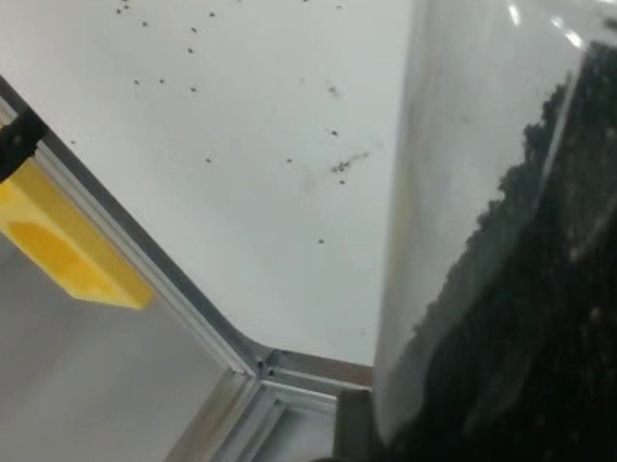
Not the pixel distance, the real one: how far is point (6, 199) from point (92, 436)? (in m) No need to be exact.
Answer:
Around 0.42m.
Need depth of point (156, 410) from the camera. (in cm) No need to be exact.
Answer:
Roughly 118cm.
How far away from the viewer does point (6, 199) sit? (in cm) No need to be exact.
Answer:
Somewhere near 91cm.
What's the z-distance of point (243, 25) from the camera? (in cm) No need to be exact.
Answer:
Close to 45cm.
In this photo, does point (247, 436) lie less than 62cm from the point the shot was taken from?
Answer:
no
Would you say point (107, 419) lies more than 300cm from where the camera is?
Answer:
no
